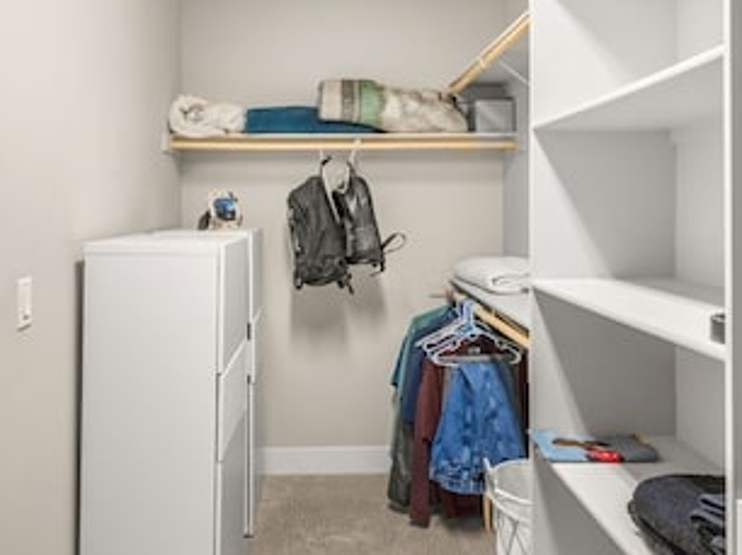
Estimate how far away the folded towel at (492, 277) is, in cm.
290.2
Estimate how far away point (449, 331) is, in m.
2.803
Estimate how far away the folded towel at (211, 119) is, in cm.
331.6
